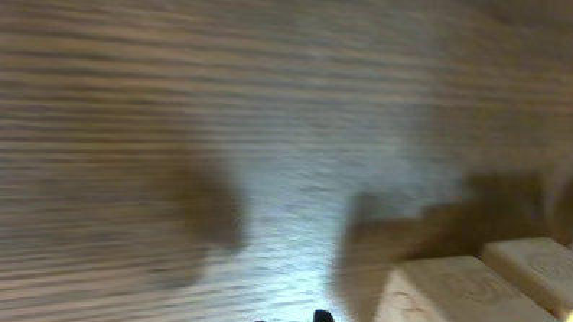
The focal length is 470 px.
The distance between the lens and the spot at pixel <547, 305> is 4.7 inches.
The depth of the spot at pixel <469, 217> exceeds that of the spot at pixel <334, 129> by 1.1 inches.
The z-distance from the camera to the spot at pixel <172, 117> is 3.4 inches.
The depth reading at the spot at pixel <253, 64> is 3.5 inches.
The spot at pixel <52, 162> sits 3.2 inches from the camera.
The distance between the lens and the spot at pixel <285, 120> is 3.8 inches.
